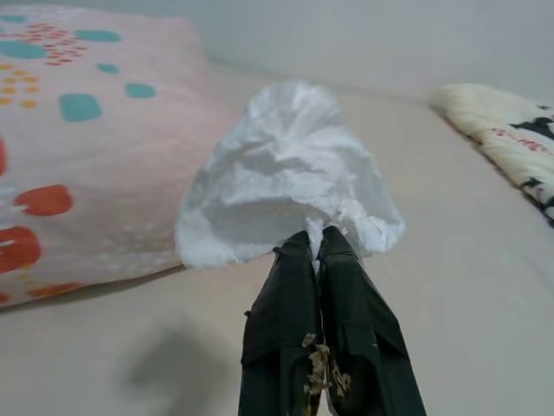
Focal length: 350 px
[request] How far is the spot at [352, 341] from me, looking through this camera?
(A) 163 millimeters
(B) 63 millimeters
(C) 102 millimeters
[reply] B
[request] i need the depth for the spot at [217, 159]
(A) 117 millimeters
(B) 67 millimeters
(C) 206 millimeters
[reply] A
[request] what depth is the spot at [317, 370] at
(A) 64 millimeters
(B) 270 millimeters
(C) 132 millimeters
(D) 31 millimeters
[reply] A
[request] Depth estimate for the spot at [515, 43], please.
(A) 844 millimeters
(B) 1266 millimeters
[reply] A
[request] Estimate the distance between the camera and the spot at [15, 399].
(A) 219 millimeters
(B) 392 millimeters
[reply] A
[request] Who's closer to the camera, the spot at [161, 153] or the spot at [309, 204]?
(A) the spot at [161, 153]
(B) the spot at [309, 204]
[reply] B
